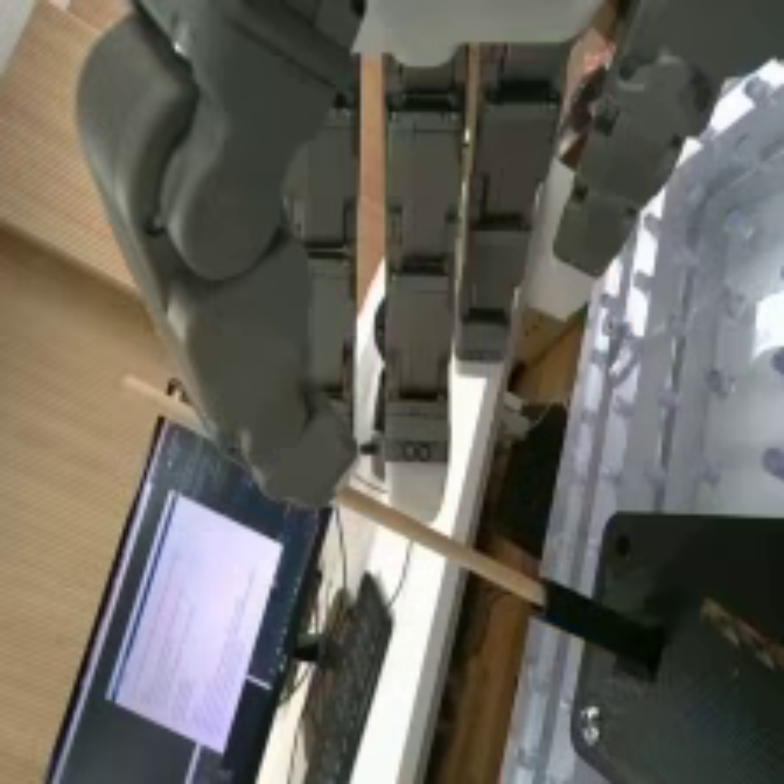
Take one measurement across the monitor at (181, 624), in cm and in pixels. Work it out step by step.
Actual span ≈ 32.2 cm
Edge pixels: (102, 600), (289, 659)
Apparent span = √((289 − 102)² + (659 − 600)²) = 196 px
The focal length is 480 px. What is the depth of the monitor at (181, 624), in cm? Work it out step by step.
Distance from the camera = focal length × actual span / apparent span = 480 × 32.2 / 196 = 78.9 cm
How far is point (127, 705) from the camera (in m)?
0.785
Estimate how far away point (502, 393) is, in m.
0.580
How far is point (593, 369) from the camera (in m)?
0.249
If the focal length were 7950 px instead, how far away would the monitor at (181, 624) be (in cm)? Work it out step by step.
Distance from the camera = focal length × actual span / apparent span = 7950 × 32.2 / 196 = 1306.1 cm
